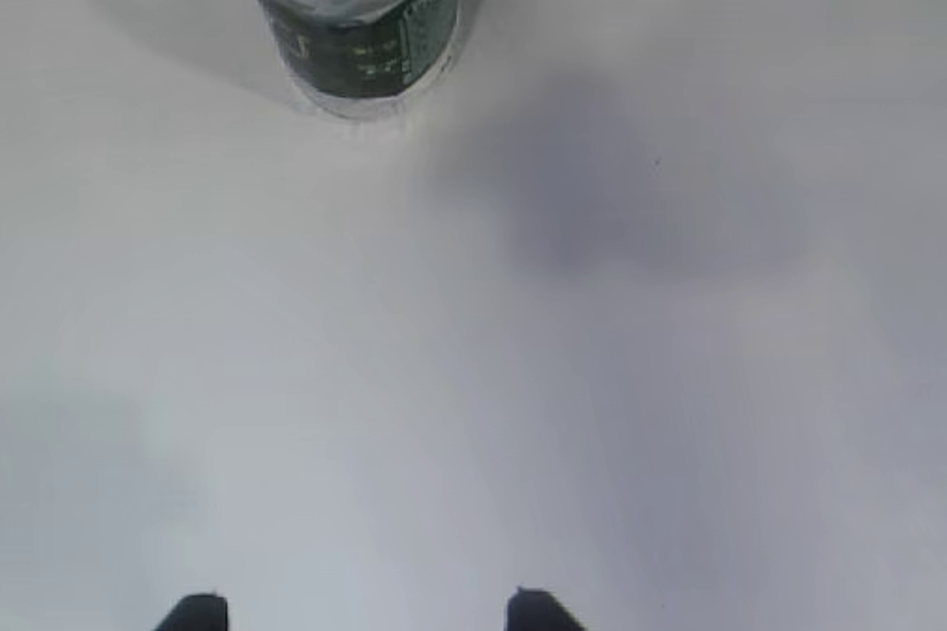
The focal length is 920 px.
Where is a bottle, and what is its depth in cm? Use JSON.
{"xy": [359, 53], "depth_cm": 26.2}
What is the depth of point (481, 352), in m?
0.313
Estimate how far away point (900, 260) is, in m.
0.297
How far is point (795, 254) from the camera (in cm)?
30.2
